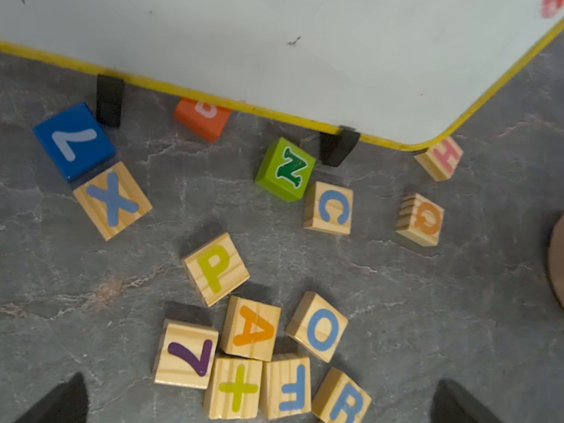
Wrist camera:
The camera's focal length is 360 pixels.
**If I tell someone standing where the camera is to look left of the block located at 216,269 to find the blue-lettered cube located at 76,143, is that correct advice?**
Yes.

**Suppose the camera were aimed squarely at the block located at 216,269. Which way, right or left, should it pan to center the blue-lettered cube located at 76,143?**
Left.

